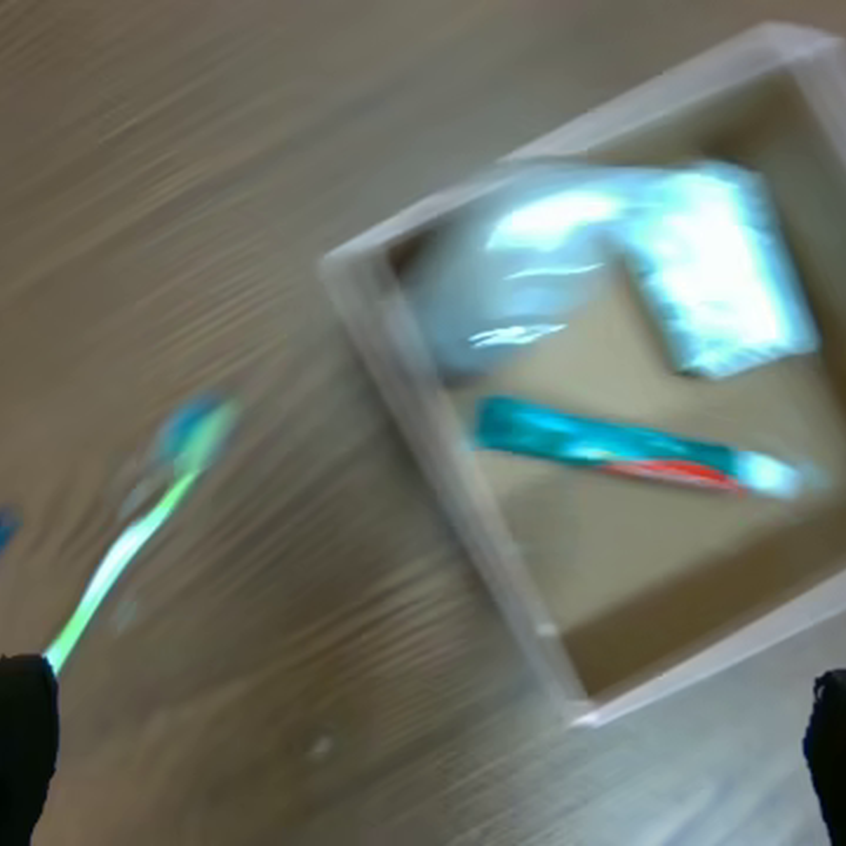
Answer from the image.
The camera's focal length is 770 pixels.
Side of the green toothbrush with respect to the end effector: left or right?

Left.

Going 30 centimeters along the direction the fingers point: short of the green toothbrush still? Answer yes or no.

No.

